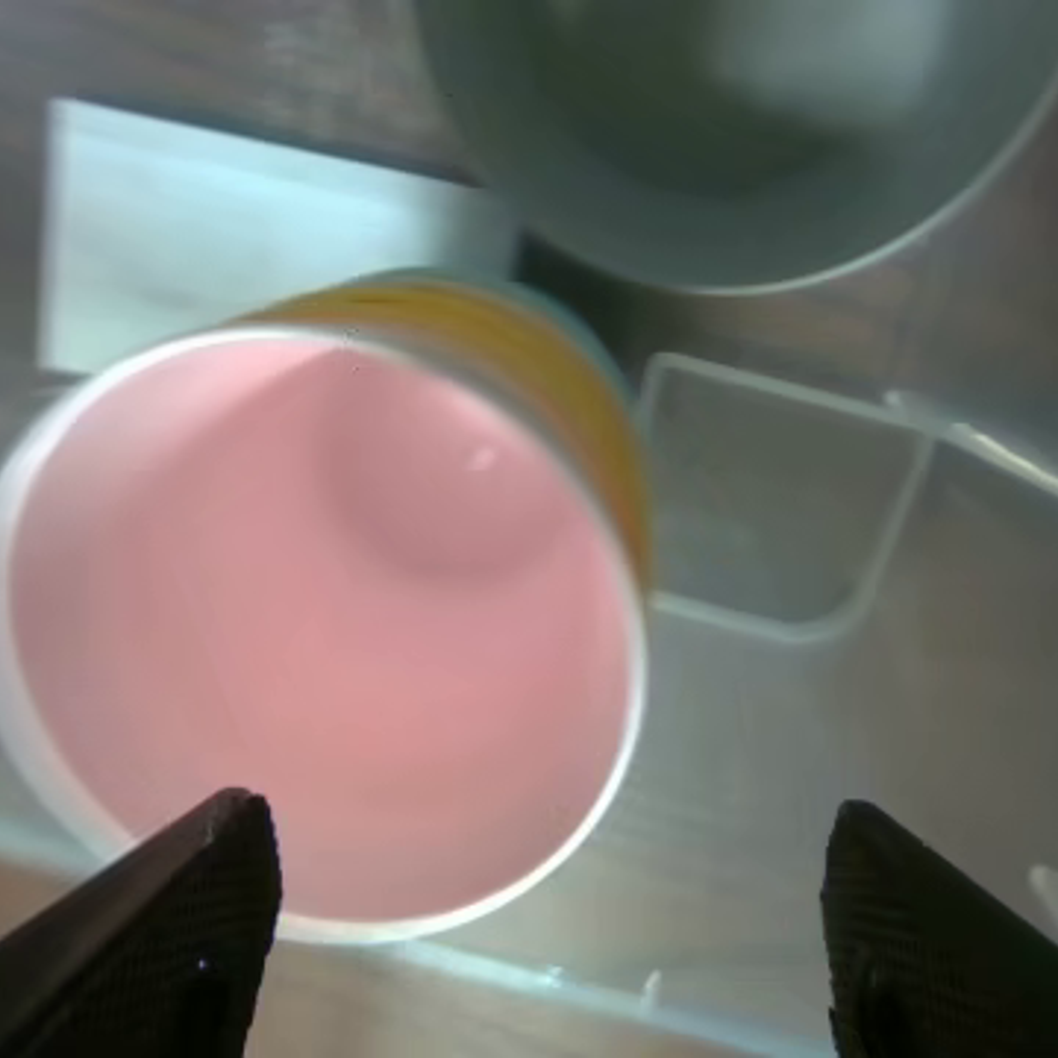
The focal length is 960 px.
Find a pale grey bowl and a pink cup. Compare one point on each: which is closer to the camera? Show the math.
Pale grey bowl: at (727, 142), depth ≈ 21.5 cm
Pink cup: at (183, 577), depth ≈ 14.2 cm
Depths: 14.2 < 21.5
Closer: pink cup
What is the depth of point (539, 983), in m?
0.330
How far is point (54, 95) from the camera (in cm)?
24.2
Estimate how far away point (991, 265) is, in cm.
23.7
